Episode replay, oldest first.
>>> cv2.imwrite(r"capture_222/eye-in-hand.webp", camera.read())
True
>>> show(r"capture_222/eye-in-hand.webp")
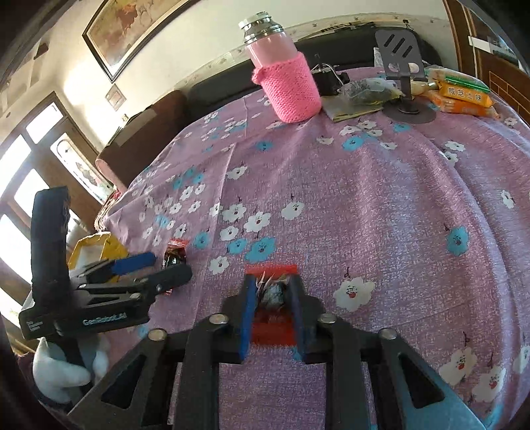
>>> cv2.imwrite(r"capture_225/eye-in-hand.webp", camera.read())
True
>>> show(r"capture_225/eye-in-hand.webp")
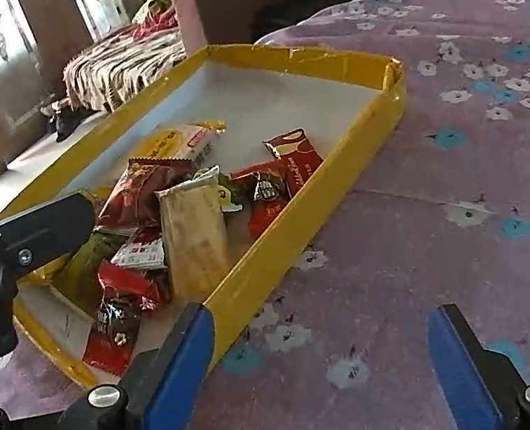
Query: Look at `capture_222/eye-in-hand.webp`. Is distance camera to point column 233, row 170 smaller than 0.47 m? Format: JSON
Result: {"answer": true}
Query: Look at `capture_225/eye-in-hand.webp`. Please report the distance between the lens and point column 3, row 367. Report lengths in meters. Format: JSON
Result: {"answer_m": 0.243}
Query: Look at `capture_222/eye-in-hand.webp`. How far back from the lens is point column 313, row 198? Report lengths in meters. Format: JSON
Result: {"answer_m": 0.174}
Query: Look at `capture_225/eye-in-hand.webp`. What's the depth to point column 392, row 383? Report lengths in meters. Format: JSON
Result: {"answer_m": 0.180}
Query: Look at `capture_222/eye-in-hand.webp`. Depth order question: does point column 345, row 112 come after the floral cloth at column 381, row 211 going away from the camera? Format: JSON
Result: {"answer": true}
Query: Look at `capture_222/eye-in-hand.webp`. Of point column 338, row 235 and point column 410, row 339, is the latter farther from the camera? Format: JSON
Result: {"answer": false}
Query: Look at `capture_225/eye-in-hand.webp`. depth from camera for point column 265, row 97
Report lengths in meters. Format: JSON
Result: {"answer_m": 0.397}
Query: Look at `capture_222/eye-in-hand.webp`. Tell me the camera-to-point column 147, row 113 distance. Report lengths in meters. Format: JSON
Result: {"answer_m": 1.169}
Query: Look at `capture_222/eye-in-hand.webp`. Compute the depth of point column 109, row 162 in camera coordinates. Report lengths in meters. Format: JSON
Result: {"answer_m": 0.965}
